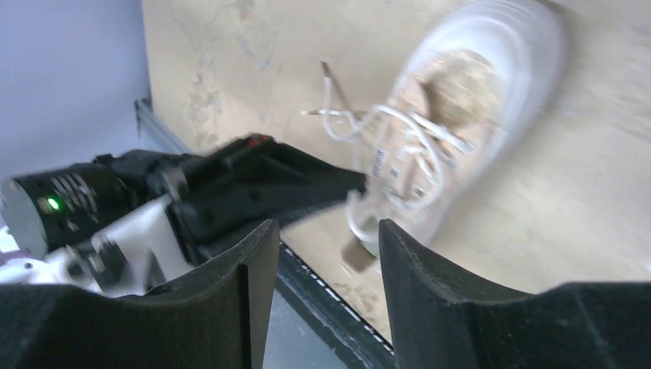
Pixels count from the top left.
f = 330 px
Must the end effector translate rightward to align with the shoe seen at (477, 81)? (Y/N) Y
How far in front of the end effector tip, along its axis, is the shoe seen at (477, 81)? The shoe seen at (477, 81): 10.6 cm.
